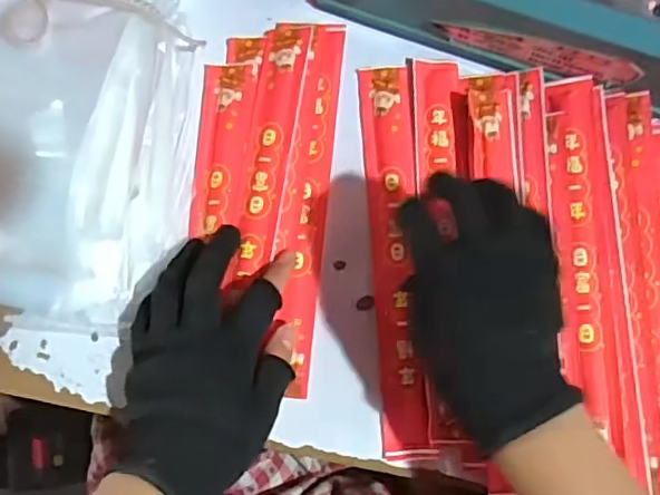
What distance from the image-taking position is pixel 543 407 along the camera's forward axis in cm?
32.2

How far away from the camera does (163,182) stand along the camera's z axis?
0.431 metres

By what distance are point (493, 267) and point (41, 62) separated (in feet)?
1.006

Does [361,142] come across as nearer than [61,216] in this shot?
No

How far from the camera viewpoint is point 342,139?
44.7 centimetres

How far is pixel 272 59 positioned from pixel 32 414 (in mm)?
442

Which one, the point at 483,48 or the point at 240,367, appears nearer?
the point at 240,367

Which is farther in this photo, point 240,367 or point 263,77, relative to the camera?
point 263,77

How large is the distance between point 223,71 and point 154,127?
0.069 m

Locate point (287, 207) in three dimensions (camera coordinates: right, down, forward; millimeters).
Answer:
(-30, -27, 430)

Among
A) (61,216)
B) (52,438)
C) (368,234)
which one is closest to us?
(61,216)

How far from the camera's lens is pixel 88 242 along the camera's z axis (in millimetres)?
394

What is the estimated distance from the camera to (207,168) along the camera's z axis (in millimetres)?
443

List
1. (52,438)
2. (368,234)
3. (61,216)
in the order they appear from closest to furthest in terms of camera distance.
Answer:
(61,216), (368,234), (52,438)

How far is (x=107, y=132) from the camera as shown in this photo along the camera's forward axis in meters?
0.390

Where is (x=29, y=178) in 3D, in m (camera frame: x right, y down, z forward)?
(-0.181, -0.041, 0.373)

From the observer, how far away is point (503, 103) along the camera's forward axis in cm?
44.5

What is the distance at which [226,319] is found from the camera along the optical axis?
0.387 meters

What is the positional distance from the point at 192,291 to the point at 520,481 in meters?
0.216

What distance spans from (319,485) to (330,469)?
16mm

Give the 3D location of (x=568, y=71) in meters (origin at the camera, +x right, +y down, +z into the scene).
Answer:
(0.168, -0.124, 0.439)

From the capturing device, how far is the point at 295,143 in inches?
17.32

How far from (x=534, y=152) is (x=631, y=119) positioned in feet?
0.226
